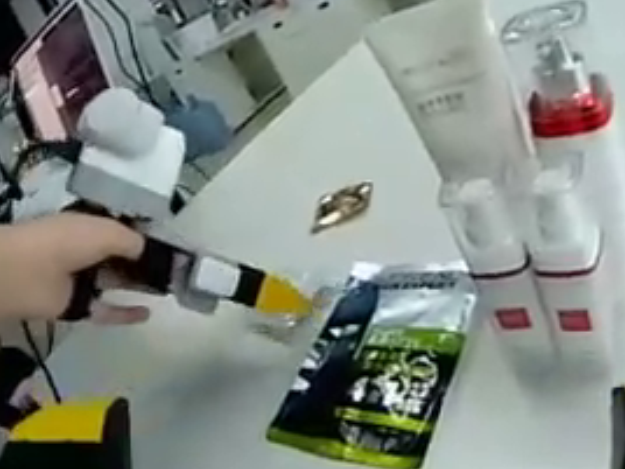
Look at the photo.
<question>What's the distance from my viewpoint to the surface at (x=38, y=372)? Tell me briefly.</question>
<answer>Approximately 21.8 inches.</answer>
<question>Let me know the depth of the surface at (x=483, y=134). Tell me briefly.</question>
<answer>About 8.2 inches from the camera.</answer>
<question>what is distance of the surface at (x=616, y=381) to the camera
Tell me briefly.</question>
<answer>Estimated at 8.0 inches.</answer>
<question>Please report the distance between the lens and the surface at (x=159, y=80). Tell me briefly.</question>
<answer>Looks like 144.9 inches.</answer>
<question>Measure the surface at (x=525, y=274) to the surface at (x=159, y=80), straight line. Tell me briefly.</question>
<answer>154.8 inches or so.</answer>
